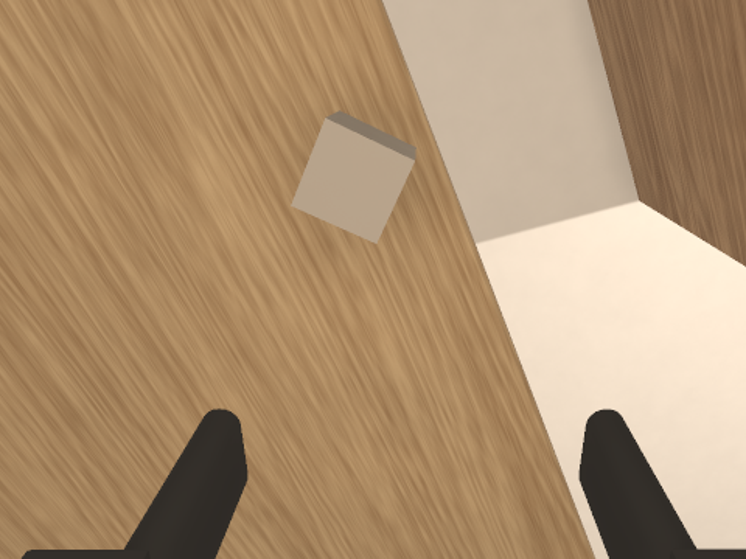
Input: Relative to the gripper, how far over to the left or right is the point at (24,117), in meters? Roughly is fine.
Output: Left: 0.18 meters.
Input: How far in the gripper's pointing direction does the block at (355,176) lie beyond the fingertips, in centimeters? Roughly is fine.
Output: 12 centimeters.
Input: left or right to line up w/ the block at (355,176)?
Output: Left.
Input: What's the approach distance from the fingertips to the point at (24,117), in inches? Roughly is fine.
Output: 6 inches.
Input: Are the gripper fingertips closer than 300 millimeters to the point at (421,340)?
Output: Yes.
